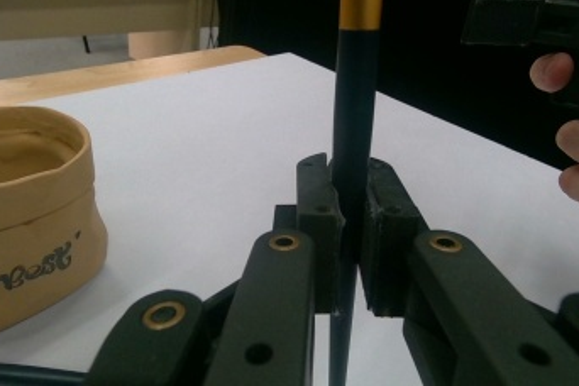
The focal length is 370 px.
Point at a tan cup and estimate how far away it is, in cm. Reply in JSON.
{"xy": [26, 234], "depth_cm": 14.6}
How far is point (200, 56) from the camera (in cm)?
55.0
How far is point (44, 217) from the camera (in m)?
0.150
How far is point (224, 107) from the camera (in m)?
0.389
